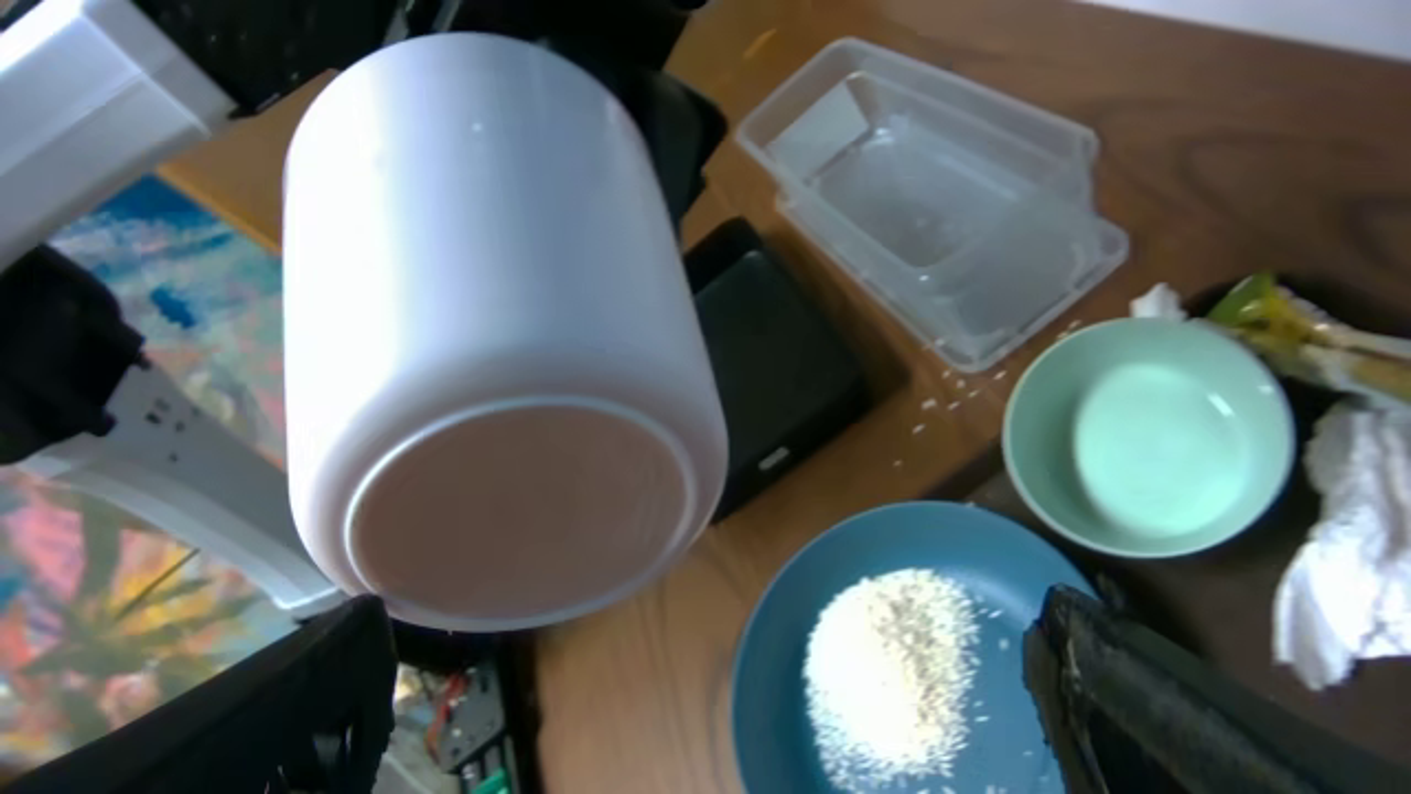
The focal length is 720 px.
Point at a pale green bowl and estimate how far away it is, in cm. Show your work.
Pixel: (1149, 420)
Edge pixels: (1148, 320), (1148, 556)
Size in the image = 556 − 320 = 236 px
Real size ≈ 11.8 cm
Depth = focal length × real size / size in the image = 720 × 11.8 / 236 = 36.0 cm
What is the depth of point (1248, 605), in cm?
32.8
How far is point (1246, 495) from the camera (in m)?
0.335
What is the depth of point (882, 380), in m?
0.527
